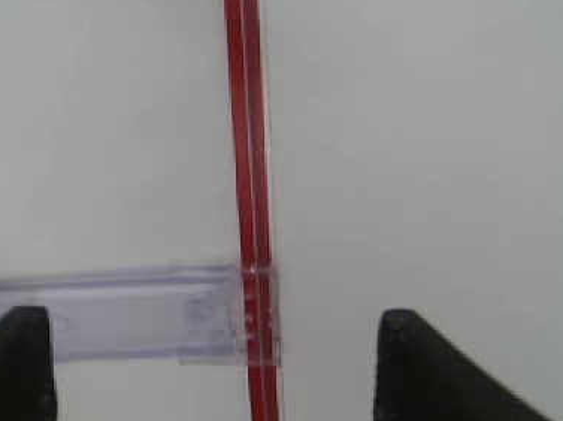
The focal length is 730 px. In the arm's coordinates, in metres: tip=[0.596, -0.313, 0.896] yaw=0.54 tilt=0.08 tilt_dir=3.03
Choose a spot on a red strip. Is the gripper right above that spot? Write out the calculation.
Red strip: pixel (250, 203)
Going straight down, the gripper lands at: (237, 140)
Offset right in the picture: about 0.005 m
Offset up in the picture: about -0.022 m
Picture right, in the arm's axes = (cos(yaw), sin(yaw)) = (cos(0.54), sin(0.54)) = (0.858, 0.514)
Picture up, in the arm's axes = (-sin(yaw), cos(yaw)) = (-0.514, 0.858)
Move = offset right * picture right + offset up * picture up = 0.005 * (0.858, 0.514) + (-0.022) * (-0.514, 0.858) = (0.016, -0.016) m
New position = tip + move = (0.596, -0.313) + (0.016, -0.016) = (0.612, -0.329) m
Length of the move = sqrt(0.016^2 + (-0.016)^2) = 0.023 m
Lined up (within 0.02 m)? 0.023 >= 0.02, so no
